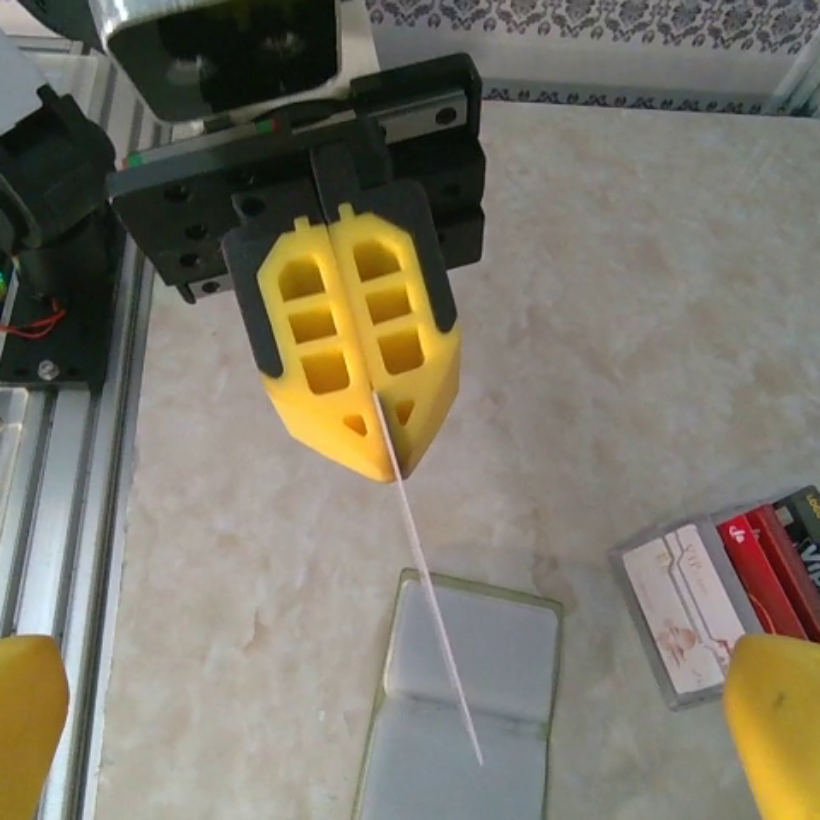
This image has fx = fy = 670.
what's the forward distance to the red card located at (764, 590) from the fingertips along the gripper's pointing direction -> 23.9 centimeters.
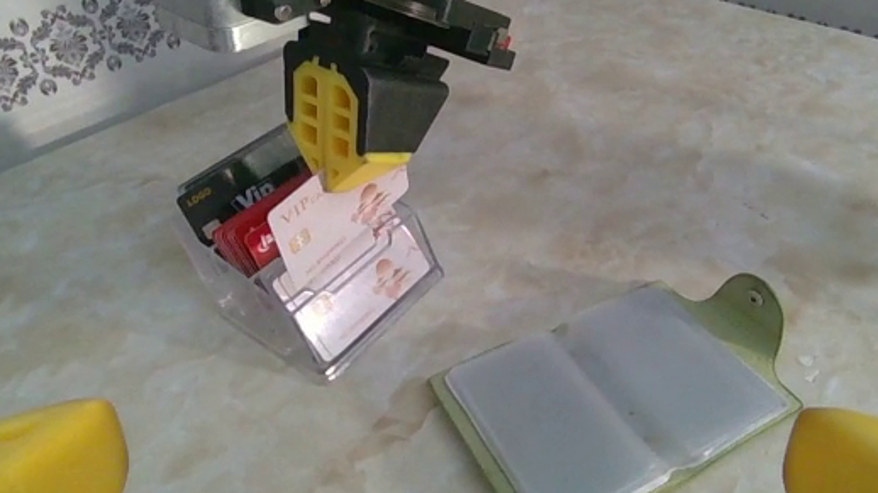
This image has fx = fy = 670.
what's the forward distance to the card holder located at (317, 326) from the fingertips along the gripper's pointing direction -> 22.1 centimeters.
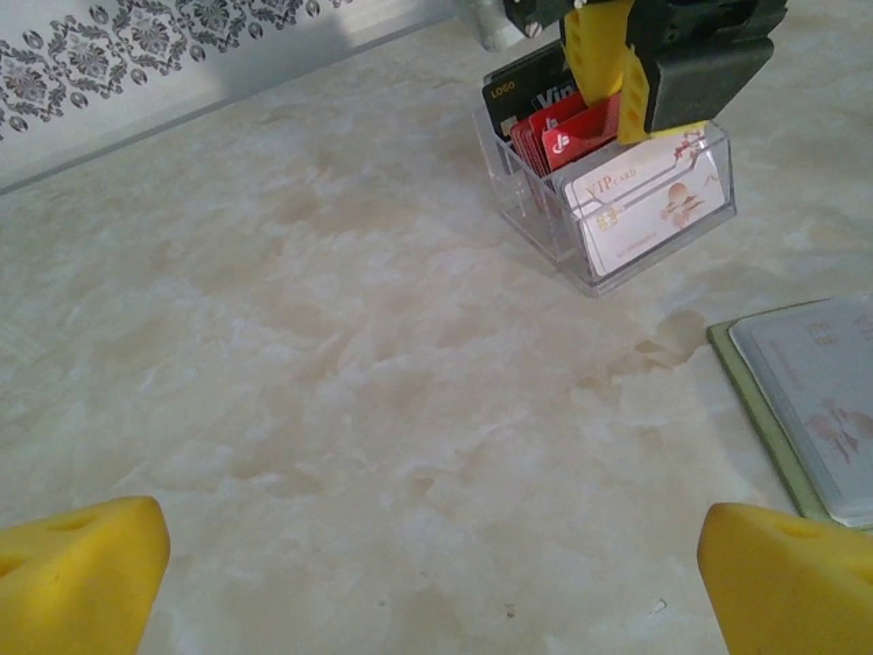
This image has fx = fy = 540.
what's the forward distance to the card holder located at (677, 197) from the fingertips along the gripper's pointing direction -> 23.0 centimeters.
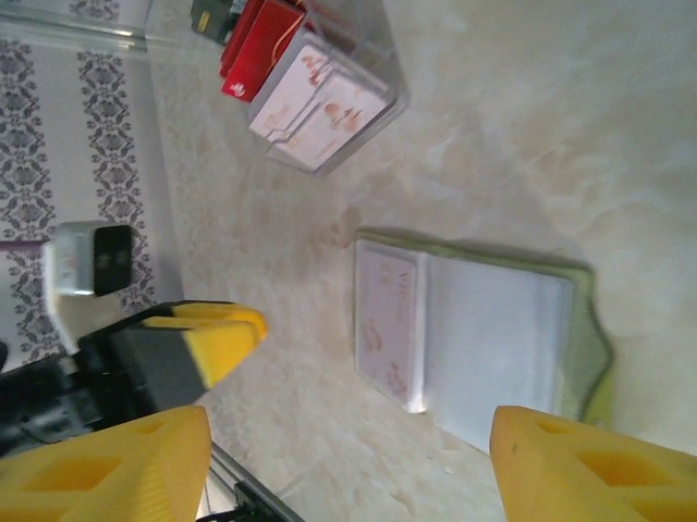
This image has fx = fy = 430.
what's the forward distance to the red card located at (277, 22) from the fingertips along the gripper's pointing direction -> 19.3 centimeters.
